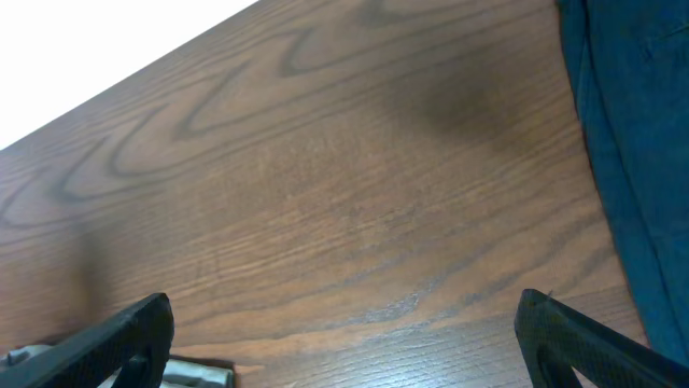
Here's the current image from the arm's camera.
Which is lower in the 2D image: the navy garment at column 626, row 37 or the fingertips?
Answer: The fingertips
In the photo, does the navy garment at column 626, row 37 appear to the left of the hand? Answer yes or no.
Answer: No
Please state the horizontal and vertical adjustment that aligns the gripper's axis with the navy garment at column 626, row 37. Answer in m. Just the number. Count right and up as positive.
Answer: (0.190, 0.070)
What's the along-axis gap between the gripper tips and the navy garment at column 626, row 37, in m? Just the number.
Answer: 0.185
